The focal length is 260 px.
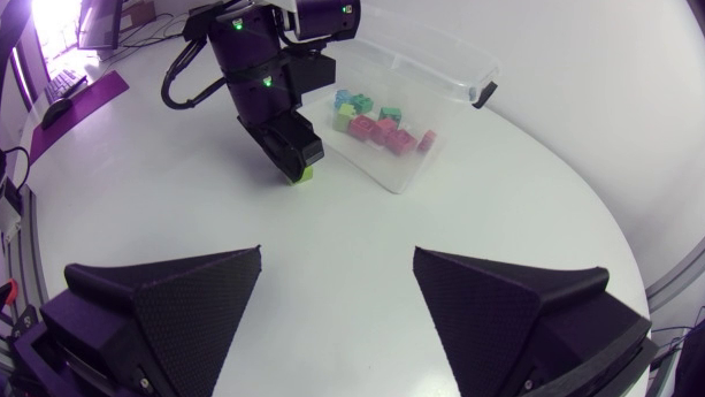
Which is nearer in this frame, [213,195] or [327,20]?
[327,20]

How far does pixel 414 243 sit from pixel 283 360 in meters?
0.189

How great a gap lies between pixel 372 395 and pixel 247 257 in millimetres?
190

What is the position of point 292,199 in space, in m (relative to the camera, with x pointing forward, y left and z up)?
(0.306, 0.071, -0.002)

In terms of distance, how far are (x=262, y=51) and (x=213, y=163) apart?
19.9 centimetres

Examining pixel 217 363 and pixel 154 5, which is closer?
pixel 217 363

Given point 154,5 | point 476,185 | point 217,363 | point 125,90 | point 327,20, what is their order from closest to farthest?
point 217,363 < point 327,20 < point 476,185 < point 125,90 < point 154,5

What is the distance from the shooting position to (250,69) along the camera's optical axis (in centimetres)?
18.1

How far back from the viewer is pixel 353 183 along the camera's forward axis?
0.337m

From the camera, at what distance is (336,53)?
23.0cm

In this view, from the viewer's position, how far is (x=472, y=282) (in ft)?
0.220

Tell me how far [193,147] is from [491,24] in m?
0.648

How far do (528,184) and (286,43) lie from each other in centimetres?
44.5

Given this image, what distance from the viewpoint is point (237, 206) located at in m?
0.287

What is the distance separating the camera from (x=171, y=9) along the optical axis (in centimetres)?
107.2

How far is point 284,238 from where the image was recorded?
273 mm

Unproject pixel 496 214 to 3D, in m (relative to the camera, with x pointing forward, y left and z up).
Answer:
(0.342, -0.210, -0.025)

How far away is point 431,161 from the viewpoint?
38.8 centimetres

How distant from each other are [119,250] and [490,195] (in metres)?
0.517

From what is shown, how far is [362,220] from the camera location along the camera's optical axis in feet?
0.995

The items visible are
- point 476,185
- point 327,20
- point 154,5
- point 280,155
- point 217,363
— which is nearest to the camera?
point 217,363

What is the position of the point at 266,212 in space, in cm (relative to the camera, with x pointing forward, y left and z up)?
(28.9, 9.9, -1.6)

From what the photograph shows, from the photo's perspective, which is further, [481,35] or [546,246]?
[481,35]
